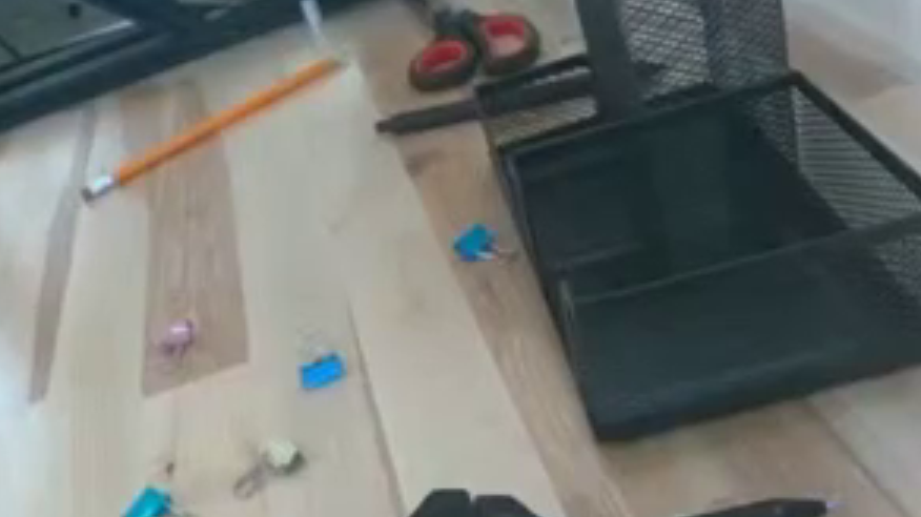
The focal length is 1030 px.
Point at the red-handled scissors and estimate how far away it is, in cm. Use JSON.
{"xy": [487, 45], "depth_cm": 56.5}
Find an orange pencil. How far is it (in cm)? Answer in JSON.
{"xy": [320, 67], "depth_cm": 64.1}
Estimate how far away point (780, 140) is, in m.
0.369
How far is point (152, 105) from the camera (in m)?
0.681
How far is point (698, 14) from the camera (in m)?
0.350
